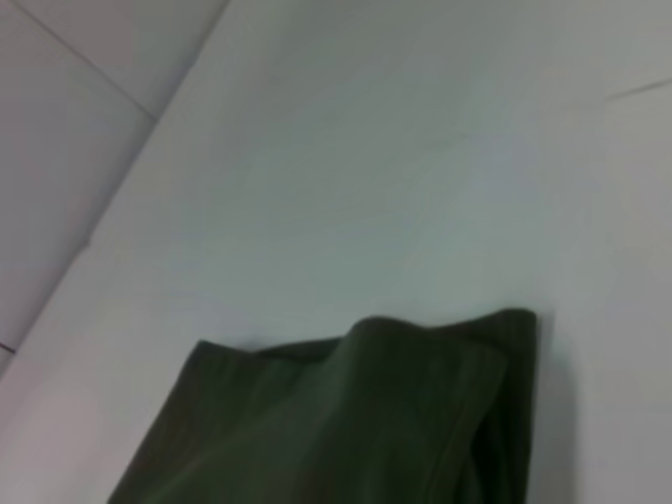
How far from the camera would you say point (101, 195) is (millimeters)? 901 millimeters
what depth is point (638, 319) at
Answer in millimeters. 266 millimeters
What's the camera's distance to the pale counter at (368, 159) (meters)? 0.491 meters
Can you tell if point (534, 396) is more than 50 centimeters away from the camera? no
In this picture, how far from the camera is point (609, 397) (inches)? 10.0 inches
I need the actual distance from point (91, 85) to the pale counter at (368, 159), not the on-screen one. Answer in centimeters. 57.7 centimeters
